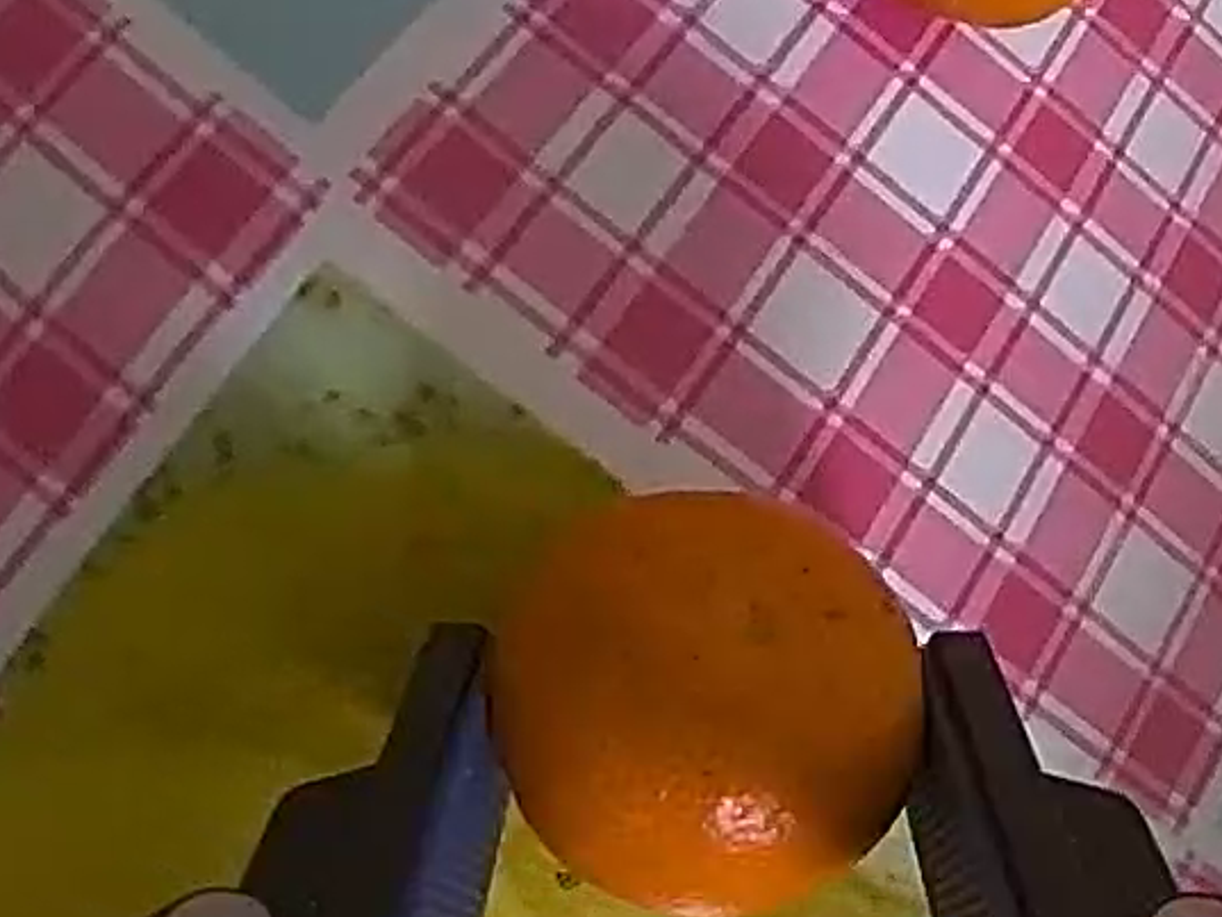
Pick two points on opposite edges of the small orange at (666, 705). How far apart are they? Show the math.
True size ~ 3.3 cm
Endpoints: (492, 705), (918, 705)
Apparent size = 918 - 492 = 426 px
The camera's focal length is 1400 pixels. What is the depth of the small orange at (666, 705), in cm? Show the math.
Depth = focal length * true size / apparent size = 1400 * 3.3 / 426 = 10.8 cm
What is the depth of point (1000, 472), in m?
0.154
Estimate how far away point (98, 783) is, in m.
0.116
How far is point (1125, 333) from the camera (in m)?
0.165
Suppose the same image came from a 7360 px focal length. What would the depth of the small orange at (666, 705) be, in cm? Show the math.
Depth = focal length * true size / apparent size = 7360 * 3.3 / 426 = 57.0 cm
